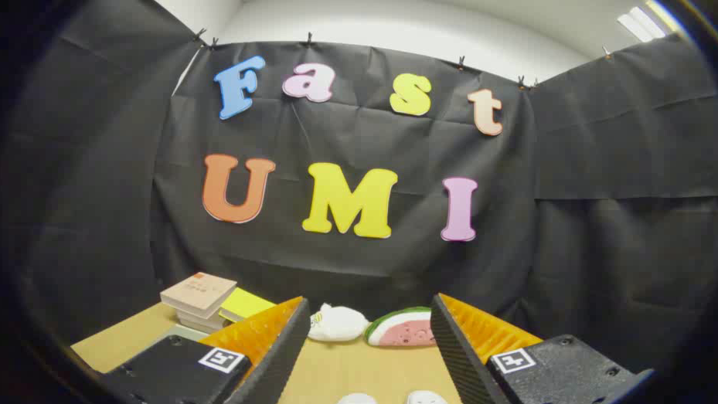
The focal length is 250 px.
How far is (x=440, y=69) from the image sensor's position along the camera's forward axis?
3.410 ft

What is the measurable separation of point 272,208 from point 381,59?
3.067 ft

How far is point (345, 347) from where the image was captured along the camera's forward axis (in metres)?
0.606

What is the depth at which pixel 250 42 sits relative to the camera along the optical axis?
972mm

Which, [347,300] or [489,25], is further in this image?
[489,25]

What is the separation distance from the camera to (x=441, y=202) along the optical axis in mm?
971

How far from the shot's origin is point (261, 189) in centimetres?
92.6

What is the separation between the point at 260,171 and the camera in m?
0.931

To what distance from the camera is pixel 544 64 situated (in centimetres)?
106.3

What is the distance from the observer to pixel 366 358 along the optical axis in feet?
1.796

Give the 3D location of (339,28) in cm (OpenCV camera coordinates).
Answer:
(-12.8, -109.5, 104.0)

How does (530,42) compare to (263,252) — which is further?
(530,42)

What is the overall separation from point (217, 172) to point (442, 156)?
0.947 m

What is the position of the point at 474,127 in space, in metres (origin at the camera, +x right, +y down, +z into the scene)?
(0.530, -0.392, 1.012)

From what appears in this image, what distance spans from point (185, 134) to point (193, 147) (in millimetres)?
96

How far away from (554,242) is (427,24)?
4.988ft
